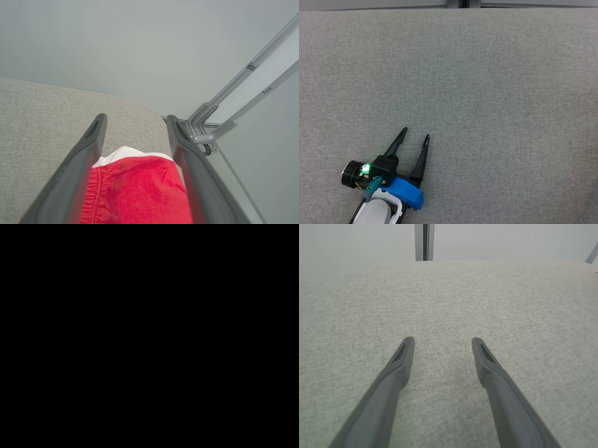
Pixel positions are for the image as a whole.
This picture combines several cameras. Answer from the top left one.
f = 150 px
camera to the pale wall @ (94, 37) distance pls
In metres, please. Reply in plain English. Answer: Along the camera's viewing axis, the pale wall @ (94, 37) is 0.456 metres out.
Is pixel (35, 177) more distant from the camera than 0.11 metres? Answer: Yes
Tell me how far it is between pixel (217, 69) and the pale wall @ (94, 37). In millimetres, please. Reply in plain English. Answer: Going straight from pixel (217, 69) to the pale wall @ (94, 37) covers 529 millimetres.
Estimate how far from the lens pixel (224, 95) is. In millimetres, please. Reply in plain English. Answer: The depth of pixel (224, 95) is 813 millimetres.
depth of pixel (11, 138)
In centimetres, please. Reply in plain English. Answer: Looking through the camera, pixel (11, 138) is about 16.3 centimetres away.
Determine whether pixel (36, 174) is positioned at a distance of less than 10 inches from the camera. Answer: Yes
